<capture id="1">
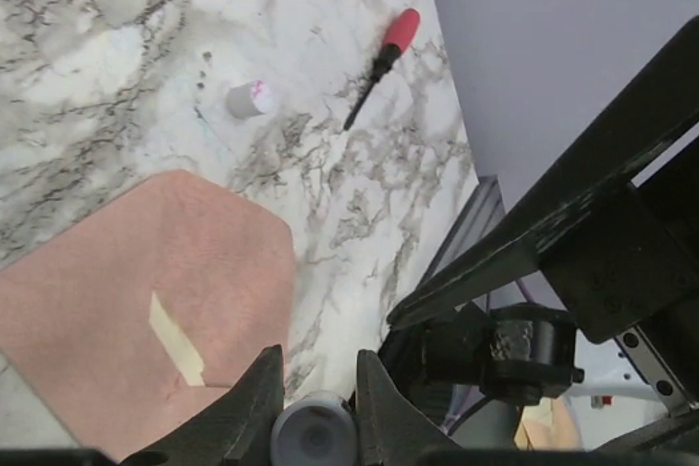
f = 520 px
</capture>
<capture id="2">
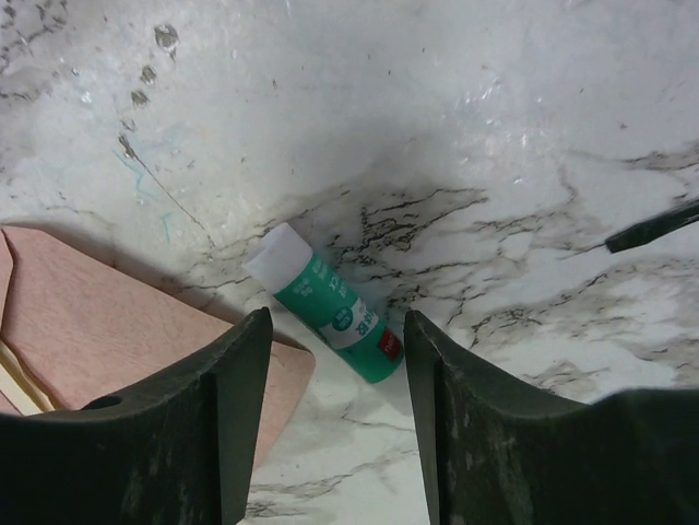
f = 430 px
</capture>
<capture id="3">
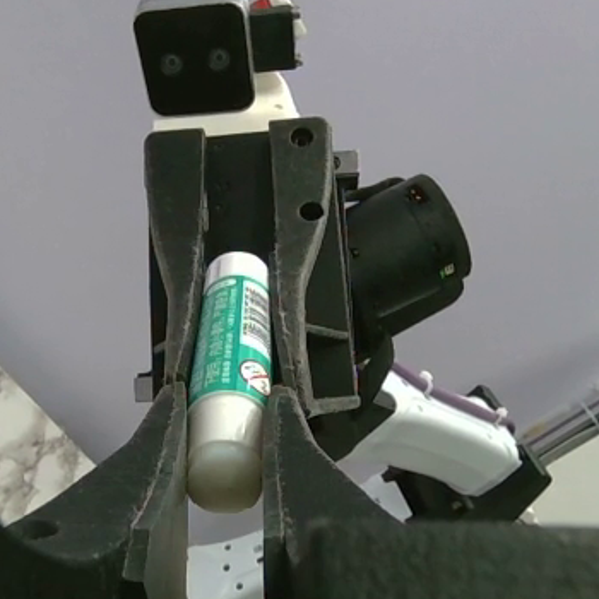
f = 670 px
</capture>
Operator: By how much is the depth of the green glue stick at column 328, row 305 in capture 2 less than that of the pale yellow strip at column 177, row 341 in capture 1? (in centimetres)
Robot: 15.3 cm.
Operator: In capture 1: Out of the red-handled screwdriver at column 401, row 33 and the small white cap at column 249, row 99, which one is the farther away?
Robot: The red-handled screwdriver.
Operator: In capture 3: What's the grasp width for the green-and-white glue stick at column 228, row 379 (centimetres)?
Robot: 1.9 cm.
